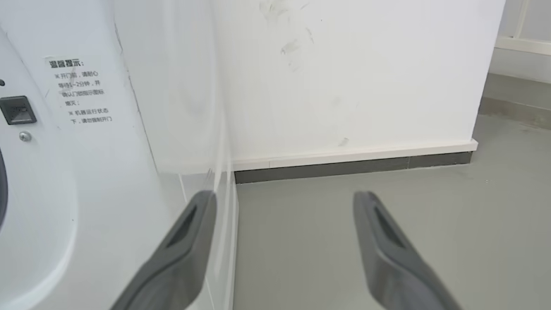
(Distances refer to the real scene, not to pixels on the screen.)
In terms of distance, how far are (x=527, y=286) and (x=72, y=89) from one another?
809mm

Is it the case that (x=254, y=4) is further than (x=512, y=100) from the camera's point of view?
No

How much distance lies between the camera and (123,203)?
12.02 inches

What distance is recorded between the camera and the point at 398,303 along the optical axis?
0.258 feet

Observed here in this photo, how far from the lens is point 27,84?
27.0 centimetres

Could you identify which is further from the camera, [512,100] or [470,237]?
[512,100]

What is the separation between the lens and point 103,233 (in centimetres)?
32.0

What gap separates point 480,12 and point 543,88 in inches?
30.33

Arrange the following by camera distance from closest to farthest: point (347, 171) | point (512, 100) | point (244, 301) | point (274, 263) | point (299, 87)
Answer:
point (244, 301)
point (274, 263)
point (299, 87)
point (347, 171)
point (512, 100)

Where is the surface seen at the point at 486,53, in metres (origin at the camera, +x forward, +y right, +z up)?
(0.857, 0.514, 0.248)

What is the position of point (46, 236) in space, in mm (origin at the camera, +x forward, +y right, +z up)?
(347, -232, -83)

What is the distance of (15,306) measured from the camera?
380mm

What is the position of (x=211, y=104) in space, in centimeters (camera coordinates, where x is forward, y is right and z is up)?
(63.1, -11.5, 8.9)

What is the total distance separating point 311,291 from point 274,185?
389 millimetres

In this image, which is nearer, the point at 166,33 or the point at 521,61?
the point at 166,33

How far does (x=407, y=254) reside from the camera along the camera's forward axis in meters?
0.084

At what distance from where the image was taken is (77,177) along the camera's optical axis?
0.290 metres

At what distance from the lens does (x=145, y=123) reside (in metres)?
0.279

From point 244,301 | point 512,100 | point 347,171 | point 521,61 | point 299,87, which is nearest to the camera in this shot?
point 244,301

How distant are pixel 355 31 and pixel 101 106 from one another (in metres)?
0.702

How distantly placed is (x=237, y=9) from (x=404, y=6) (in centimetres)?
37.8

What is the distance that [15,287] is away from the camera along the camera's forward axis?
0.381 m

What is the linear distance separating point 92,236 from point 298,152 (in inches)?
28.29
